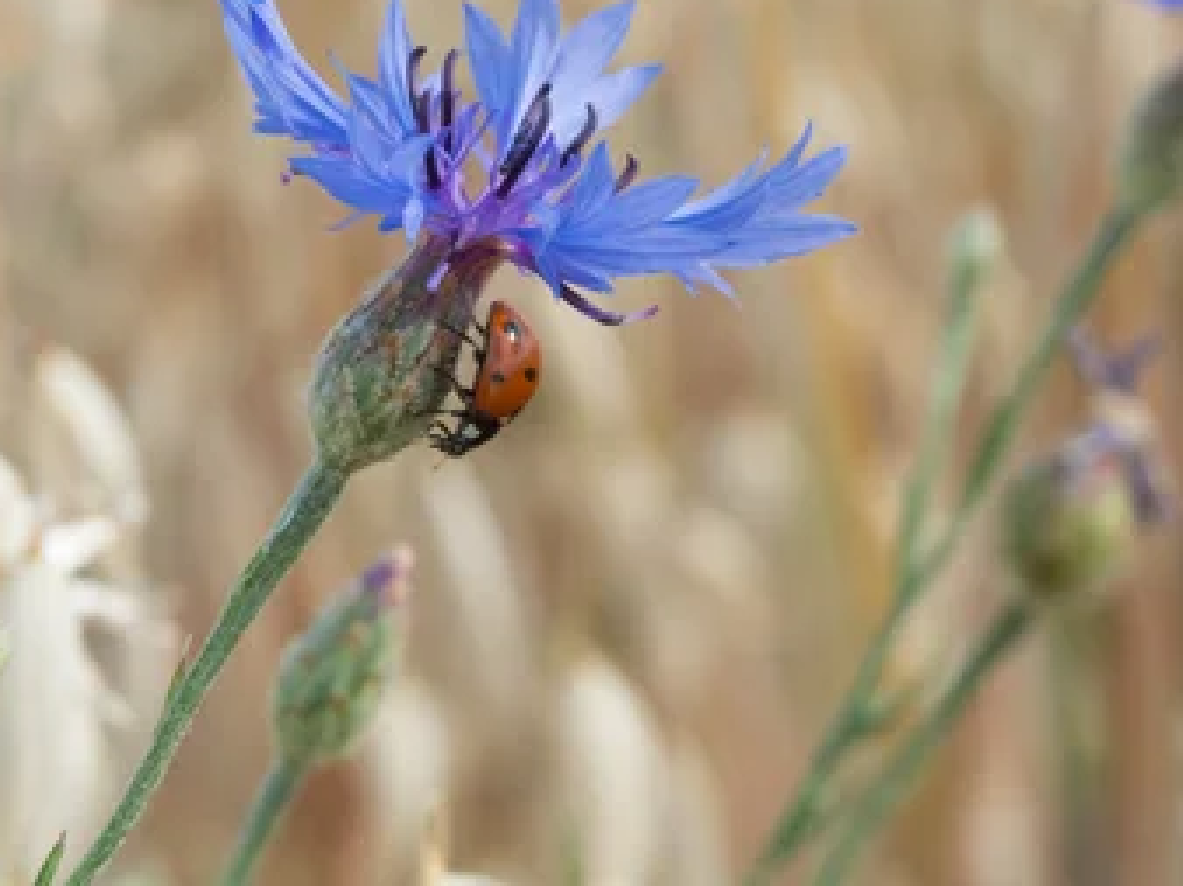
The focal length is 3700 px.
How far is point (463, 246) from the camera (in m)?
0.195
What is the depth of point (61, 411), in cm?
23.3
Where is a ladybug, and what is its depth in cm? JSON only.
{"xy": [491, 383], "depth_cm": 19.6}
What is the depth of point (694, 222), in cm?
18.2
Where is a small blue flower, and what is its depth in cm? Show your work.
Pixel: (519, 148)
Edge pixels: (239, 57), (848, 232)
Span in pixels = √((848 − 239)² + (232 − 57)²) = 634 px
Physical span ≈ 3.2 cm
Distance from the camera = focal length × physical span / span in pixels = 3700 × 3.2 / 634 = 18.7 cm
